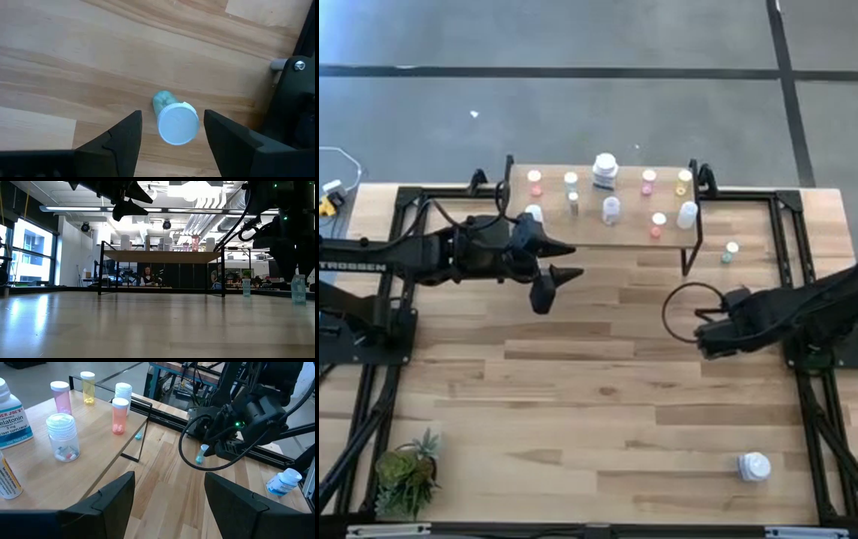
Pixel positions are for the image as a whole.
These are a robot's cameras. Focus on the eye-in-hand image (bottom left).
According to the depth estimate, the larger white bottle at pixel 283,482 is 44.5 cm from the camera.
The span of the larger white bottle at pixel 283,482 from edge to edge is 5.7 cm.
